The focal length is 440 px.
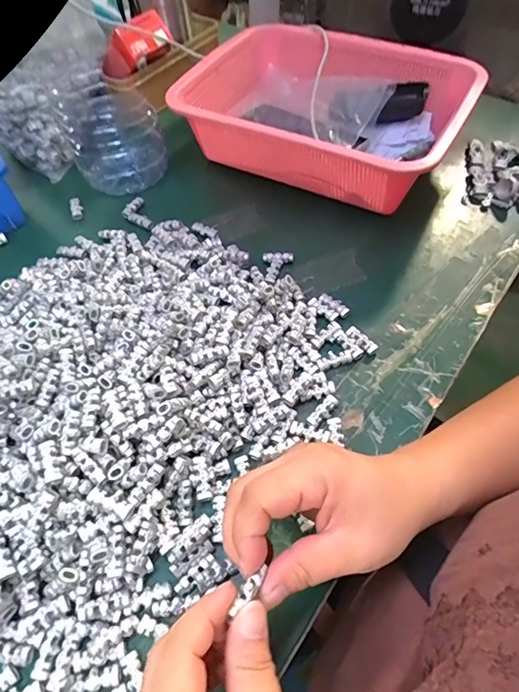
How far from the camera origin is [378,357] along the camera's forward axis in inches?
14.94

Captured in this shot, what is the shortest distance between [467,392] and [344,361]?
3.253 ft

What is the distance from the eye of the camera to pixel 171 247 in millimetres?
451

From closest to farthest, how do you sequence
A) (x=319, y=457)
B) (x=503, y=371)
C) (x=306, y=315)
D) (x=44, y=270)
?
(x=319, y=457)
(x=306, y=315)
(x=44, y=270)
(x=503, y=371)

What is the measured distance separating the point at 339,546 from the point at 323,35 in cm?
54.9

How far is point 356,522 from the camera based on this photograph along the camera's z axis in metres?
0.225

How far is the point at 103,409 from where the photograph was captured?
313 mm

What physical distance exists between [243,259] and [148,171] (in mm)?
193

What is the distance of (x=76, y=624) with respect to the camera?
0.881 ft

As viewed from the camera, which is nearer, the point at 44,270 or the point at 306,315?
the point at 306,315

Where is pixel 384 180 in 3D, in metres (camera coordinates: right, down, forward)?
(0.116, -0.154, 0.413)

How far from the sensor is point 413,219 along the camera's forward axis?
19.03 inches

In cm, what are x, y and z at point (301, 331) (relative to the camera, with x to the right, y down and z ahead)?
(3.6, -1.3, 37.9)

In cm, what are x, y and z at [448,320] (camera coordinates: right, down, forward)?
(16.8, -2.2, 39.4)

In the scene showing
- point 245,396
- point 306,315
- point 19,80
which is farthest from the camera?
point 19,80

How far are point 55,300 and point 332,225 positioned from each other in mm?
281

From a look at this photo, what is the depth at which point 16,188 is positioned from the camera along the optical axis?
532mm

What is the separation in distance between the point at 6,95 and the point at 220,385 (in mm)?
424

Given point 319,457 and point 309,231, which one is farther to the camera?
point 309,231

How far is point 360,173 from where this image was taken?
0.416m

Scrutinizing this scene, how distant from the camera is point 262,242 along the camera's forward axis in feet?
1.492

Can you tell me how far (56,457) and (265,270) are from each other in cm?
24.4

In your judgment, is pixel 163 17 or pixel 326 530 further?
pixel 163 17
